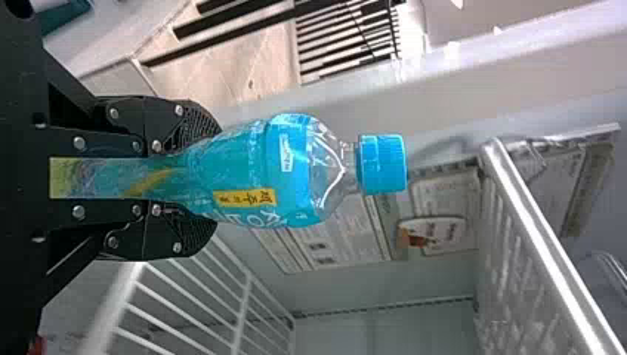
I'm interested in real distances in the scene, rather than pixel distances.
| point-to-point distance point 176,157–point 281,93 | 15 centimetres |
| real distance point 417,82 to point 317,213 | 15 centimetres |
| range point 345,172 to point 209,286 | 28 centimetres |
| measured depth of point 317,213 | 12 centimetres |
